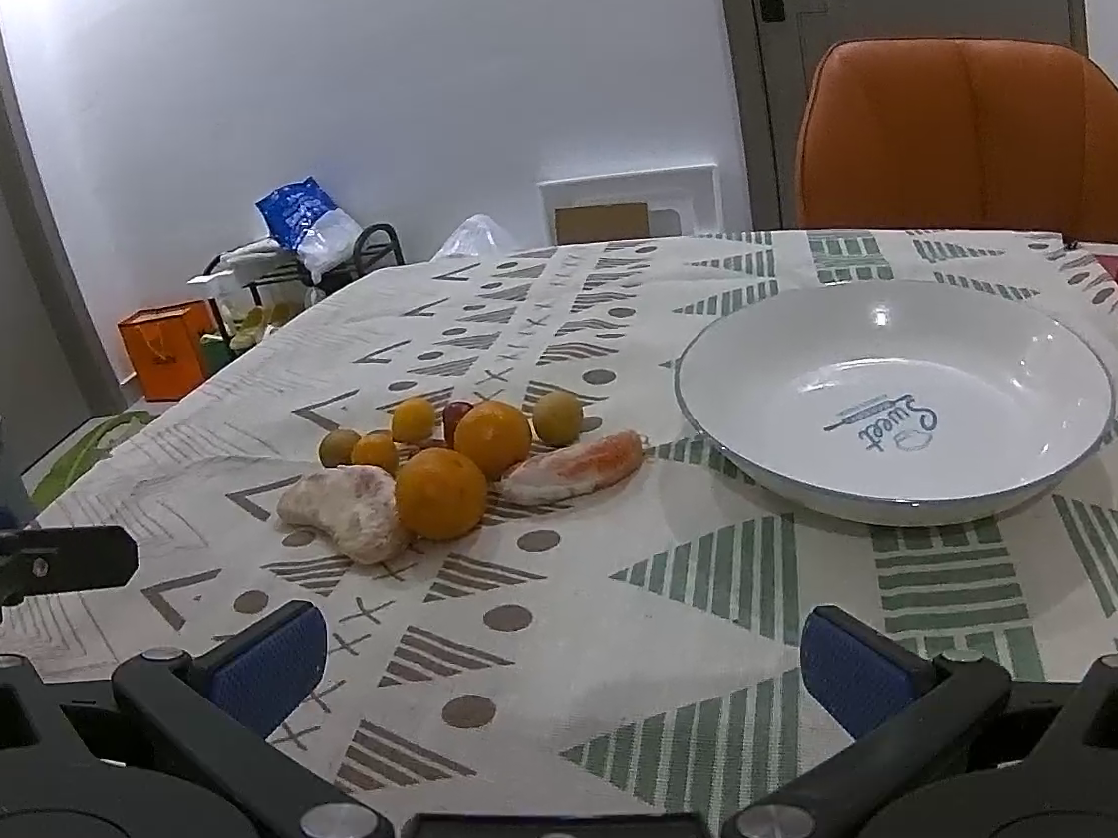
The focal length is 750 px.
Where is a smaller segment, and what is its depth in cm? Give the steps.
Pixel: (576, 469)
Edges: (500, 494), (645, 450)
Apparent span = sqrt((645 - 500)^2 + (494 - 450)^2) = 152 px
Physical span: about 7.0 cm
Depth = focal length * physical span / apparent span = 750 * 7.0 / 152 = 34.5 cm
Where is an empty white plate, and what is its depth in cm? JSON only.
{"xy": [898, 402], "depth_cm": 34.3}
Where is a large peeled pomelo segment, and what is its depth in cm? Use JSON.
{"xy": [350, 513], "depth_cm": 34.2}
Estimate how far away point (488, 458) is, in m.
0.352
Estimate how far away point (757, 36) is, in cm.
151.7
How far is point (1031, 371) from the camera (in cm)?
31.6
